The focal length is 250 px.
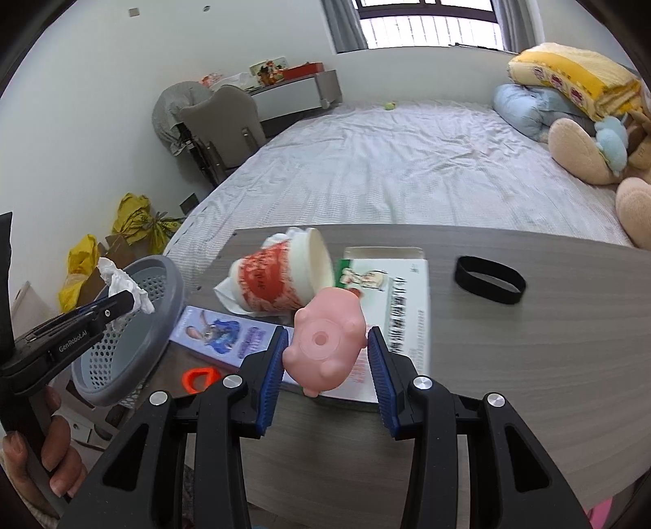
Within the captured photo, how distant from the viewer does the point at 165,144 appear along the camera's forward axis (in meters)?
1.233

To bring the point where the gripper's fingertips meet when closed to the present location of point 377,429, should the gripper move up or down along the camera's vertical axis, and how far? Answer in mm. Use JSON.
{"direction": "down", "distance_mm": 71}

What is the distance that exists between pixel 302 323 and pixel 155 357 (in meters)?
0.230

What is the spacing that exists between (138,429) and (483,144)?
3.127ft

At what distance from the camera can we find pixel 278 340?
0.343 feet

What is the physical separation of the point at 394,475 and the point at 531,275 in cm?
22.4

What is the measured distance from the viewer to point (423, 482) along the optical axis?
38 mm

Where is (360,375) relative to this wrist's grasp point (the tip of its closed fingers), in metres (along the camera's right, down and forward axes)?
(0.021, 0.027, 0.024)

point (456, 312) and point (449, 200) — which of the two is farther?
point (449, 200)

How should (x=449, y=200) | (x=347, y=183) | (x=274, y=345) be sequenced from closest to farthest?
(x=274, y=345), (x=449, y=200), (x=347, y=183)

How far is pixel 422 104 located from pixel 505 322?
1.433 m

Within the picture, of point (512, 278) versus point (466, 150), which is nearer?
point (512, 278)

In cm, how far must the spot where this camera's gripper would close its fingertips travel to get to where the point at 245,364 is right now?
5.3

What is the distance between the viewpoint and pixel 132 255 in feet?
2.978

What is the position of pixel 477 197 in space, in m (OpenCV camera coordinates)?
(0.323, -0.171, 0.443)

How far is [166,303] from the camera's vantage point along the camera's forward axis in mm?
262

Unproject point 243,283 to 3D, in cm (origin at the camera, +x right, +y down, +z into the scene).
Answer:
(-7.2, 0.5, 21.0)

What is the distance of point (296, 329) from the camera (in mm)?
110

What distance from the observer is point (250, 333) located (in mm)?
196

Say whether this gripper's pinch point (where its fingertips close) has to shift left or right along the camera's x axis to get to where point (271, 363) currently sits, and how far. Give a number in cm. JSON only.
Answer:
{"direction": "left", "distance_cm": 2.2}

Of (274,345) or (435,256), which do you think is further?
(435,256)

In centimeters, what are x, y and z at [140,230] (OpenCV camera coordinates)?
(-102.2, -26.1, 108.7)

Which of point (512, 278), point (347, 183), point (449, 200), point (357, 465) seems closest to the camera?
point (357, 465)

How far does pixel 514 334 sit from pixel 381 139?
79.1 centimetres

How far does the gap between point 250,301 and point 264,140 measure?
1.211 meters

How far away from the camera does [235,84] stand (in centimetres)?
98.8

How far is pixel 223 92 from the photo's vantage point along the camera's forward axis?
2.774 feet
